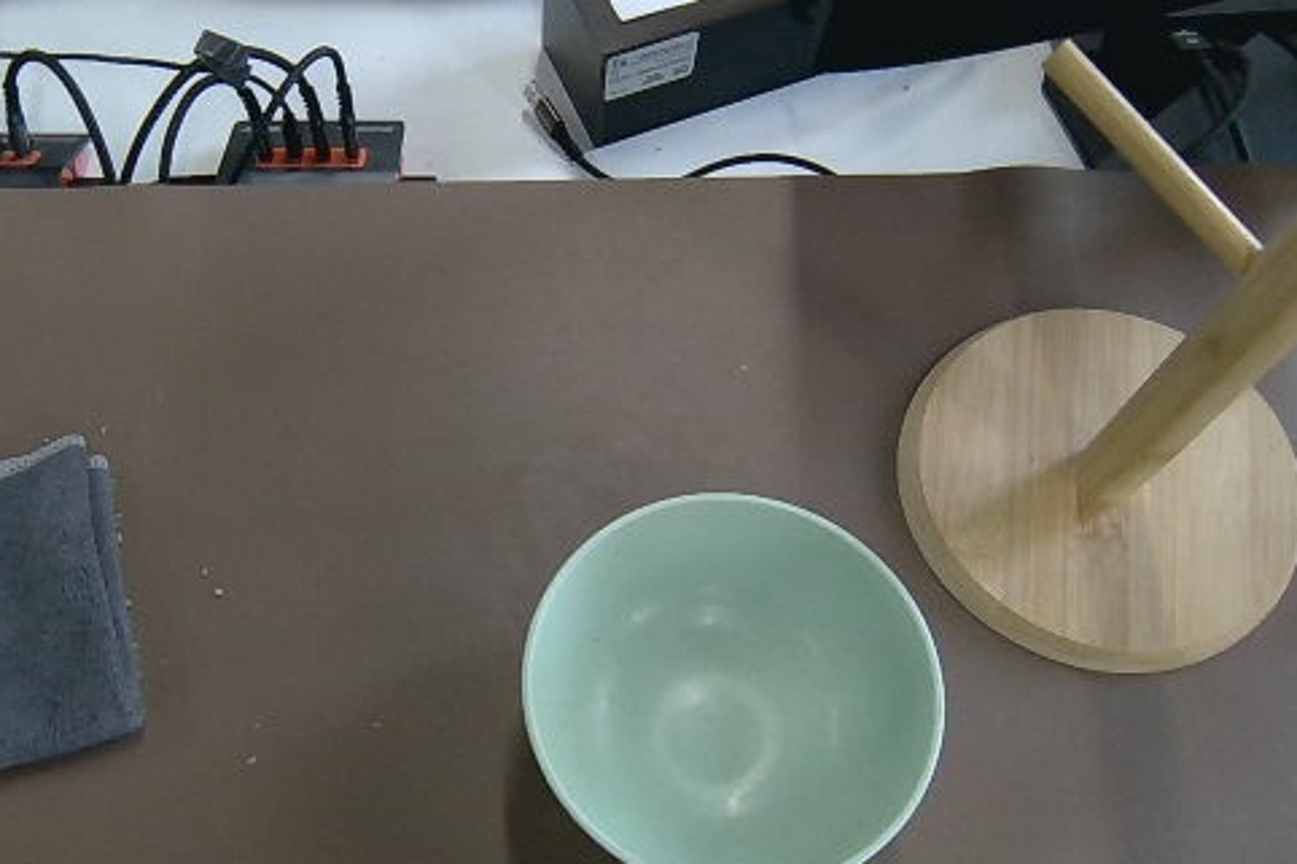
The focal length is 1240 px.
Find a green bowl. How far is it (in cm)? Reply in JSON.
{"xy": [735, 701], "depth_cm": 44.2}
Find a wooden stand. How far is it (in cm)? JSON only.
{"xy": [1099, 472], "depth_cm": 45.3}
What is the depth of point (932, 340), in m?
0.509
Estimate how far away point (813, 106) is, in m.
0.683
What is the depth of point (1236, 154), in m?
0.607
